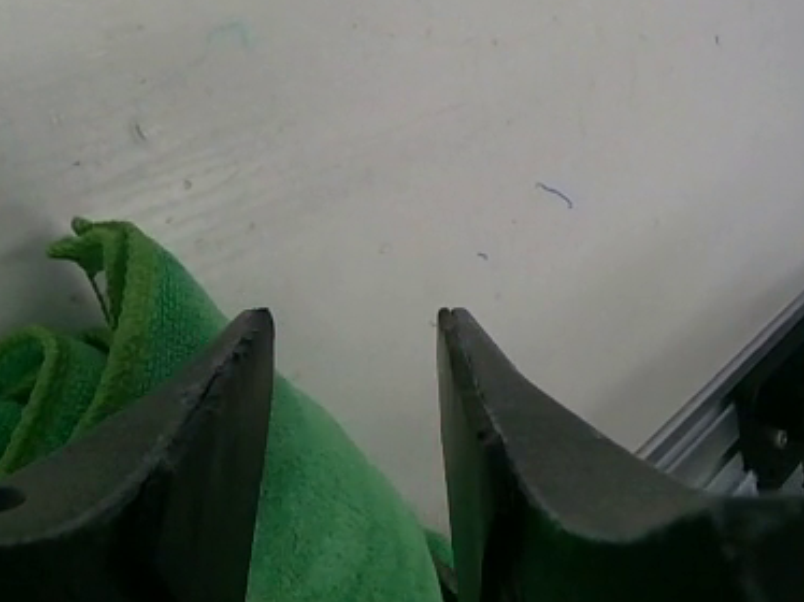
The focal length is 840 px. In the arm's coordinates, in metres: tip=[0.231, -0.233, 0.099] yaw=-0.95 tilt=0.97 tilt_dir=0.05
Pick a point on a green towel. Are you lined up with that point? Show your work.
Green towel: pixel (342, 596)
Spot straight below the gripper: (146, 250)
Gap right in the image ≈ 0.015 m
Gap up in the image ≈ -0.068 m
Image right, in the arm's axes = (cos(yaw), sin(yaw)) = (cos(-0.95), sin(-0.95)) = (0.582, -0.813)
Image up, in the arm's axes = (-sin(yaw), cos(yaw)) = (0.813, 0.582)
Move = gap right · image right + gap up · image up = 0.015 · (0.582, -0.813) + (-0.068) · (0.813, 0.582) = (-0.047, -0.052) m
Target = tip + move = (0.231, -0.233) + (-0.047, -0.052) = (0.184, -0.285) m
Length of the move = √((-0.047)² + (-0.052)²) = 0.070 m
Lined up (within 0.02 m)? 0.070 ≥ 0.02, so no
